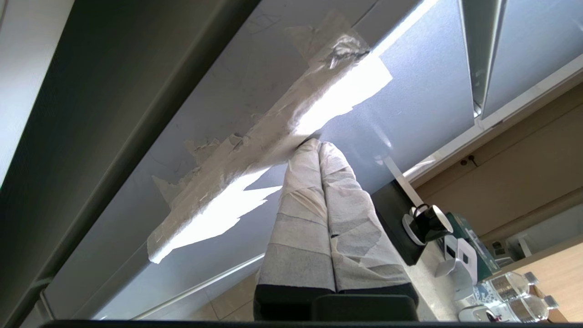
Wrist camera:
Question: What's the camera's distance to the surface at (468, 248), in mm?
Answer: 926 mm.

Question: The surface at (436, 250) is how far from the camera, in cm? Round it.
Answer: 92 cm.

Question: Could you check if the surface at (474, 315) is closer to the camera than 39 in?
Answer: Yes.

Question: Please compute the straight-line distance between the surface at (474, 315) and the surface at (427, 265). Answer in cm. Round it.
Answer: 15 cm.

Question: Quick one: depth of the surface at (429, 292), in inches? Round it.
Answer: 28 in.

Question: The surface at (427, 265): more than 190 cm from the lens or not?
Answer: No.

